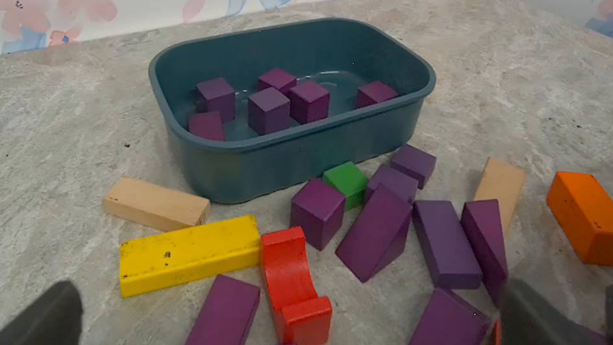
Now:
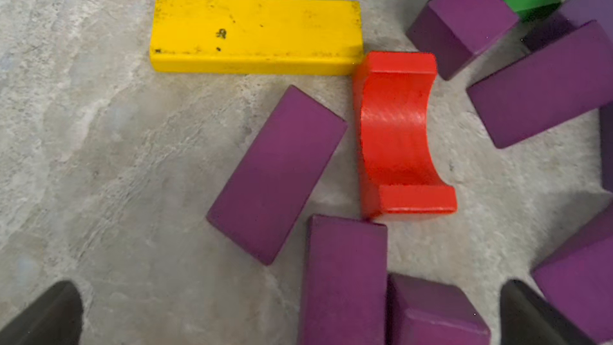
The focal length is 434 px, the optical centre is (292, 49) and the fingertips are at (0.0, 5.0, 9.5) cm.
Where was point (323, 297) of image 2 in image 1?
out of view
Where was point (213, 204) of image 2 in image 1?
out of view
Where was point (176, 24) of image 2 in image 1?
[136, 256]
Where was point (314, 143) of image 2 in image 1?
[239, 306]
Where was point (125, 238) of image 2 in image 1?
out of view
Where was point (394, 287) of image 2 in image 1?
out of view
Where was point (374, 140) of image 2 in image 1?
[277, 288]
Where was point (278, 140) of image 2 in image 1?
[213, 312]
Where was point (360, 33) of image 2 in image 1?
[258, 231]
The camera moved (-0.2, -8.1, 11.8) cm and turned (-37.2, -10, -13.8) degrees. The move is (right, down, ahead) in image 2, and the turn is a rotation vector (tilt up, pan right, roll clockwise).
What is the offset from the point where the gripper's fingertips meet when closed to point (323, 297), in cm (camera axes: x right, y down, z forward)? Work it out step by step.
In image 1: out of view, so can't triangulate
Estimated depth ≈ 14.8 cm
Right of the camera ≈ 1.1 cm
Down from the camera ≈ 7.9 cm
Offset = (right, down, depth) - fingertips = (1.1, 7.9, 14.8) - (0.0, 5.0, 9.5) = (1.1, 2.9, 5.3) cm
Between the fingers? no
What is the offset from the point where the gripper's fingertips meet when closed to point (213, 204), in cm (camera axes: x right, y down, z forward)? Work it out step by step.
In image 1: out of view, so can't triangulate
Estimated depth ≈ 15.8 cm
Right of the camera ≈ -2.9 cm
Down from the camera ≈ 5.3 cm
Offset = (right, down, depth) - fingertips = (-2.9, 5.3, 15.8) - (0.0, 5.0, 9.5) = (-2.9, 0.3, 6.3) cm
Between the fingers? no
